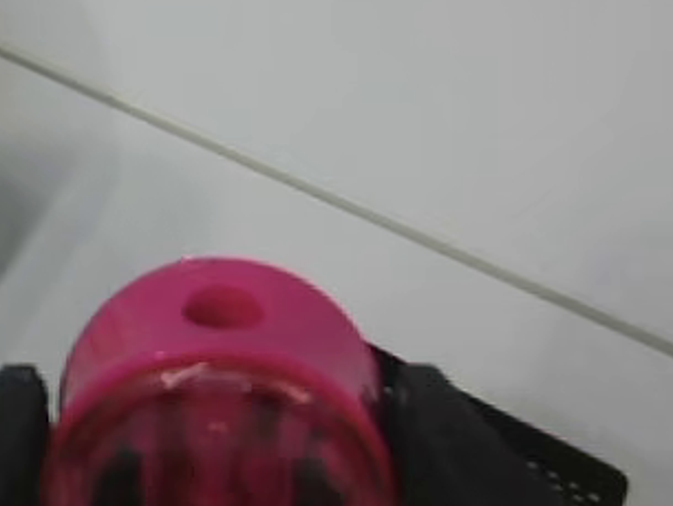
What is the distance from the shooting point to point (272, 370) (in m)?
0.10

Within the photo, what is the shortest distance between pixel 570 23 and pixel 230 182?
136 millimetres

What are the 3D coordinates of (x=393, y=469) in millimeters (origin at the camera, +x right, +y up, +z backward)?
(5, -21, -107)

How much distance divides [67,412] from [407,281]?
0.20 m

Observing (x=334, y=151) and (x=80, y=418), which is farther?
(x=334, y=151)

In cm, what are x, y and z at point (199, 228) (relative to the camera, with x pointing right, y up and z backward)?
(-3.8, 0.7, -30.0)

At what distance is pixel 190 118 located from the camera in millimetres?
320

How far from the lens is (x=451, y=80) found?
0.35 meters

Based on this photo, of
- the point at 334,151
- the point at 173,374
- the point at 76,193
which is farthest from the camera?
the point at 334,151

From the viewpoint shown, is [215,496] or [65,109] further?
[65,109]

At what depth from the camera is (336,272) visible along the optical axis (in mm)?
301

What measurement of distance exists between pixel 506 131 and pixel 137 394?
0.823ft

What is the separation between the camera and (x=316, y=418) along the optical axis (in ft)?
0.35

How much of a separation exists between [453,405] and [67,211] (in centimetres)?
20.7

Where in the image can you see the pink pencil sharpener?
[217, 454]

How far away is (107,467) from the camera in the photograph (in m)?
0.11

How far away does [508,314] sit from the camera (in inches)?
11.98

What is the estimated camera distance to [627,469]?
0.939 feet
